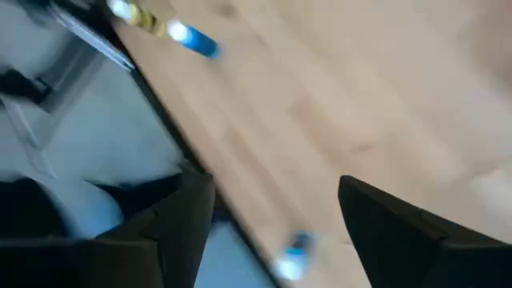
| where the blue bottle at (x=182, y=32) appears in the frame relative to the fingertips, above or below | Above. |
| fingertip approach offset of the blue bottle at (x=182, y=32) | 13.1 inches. |
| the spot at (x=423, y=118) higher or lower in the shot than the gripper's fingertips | Higher. |
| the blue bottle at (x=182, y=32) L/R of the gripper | Left. |
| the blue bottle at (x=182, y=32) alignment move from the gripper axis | Left by 4.8 inches, up by 2.9 inches. |
